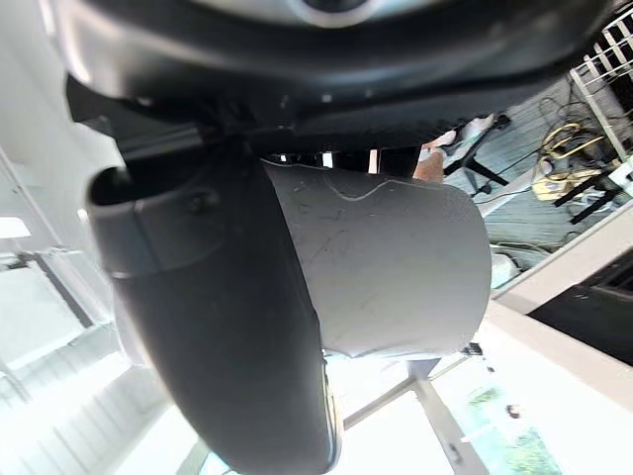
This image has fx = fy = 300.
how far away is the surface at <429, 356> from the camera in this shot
Roughly 9.0 centimetres.
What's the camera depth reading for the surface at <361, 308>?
Roughly 7.7 centimetres.
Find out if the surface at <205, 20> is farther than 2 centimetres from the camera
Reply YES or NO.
YES.
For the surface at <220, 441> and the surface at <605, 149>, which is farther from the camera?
The surface at <605, 149>.
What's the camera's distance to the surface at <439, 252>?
Roughly 8.3 centimetres.
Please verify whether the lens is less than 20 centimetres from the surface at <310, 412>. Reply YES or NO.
YES.
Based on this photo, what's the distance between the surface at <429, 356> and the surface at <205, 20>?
Roughly 9.4 centimetres.
